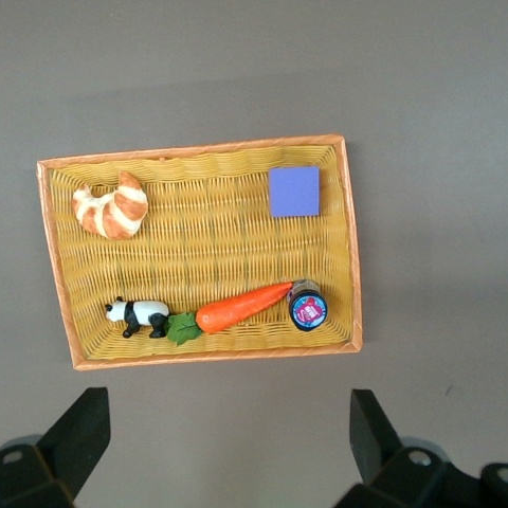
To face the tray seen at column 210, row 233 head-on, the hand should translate 5.5 cm left and 6.1 cm up.
